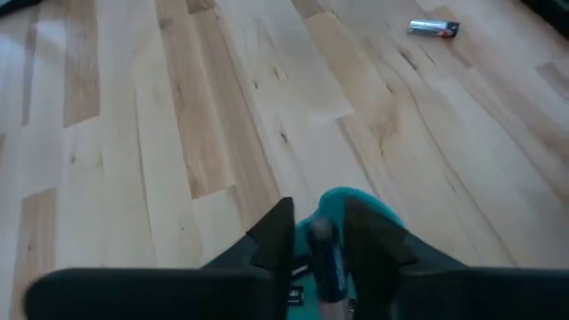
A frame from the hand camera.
Question: What distance lies between the small silver battery and the tips of the gripper? A rough figure will do.
Answer: Around 291 millimeters

